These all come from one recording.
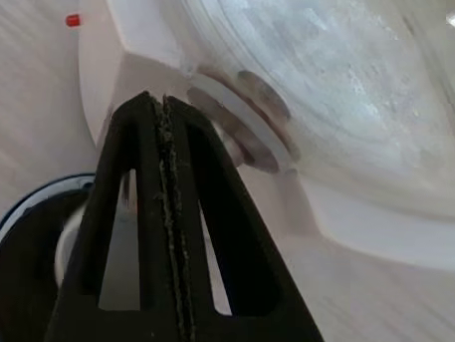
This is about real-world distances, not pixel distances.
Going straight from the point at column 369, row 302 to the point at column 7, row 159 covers 23.9 centimeters.
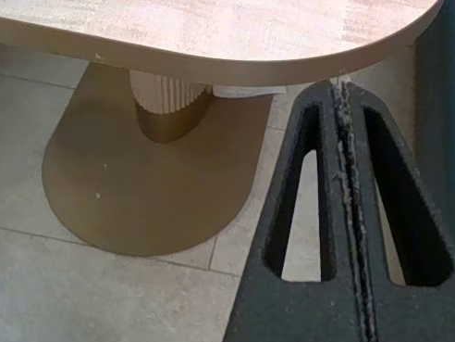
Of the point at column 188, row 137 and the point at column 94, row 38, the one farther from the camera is the point at column 188, row 137.
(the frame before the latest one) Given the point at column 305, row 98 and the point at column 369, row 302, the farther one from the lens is the point at column 369, row 302.
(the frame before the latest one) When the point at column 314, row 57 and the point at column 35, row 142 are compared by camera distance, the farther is the point at column 35, row 142.
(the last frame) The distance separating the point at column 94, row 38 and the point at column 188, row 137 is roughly 89.0 centimeters.
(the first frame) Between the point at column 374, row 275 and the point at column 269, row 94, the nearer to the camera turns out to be the point at column 269, row 94.
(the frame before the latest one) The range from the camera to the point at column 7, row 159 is 37.3 centimeters.
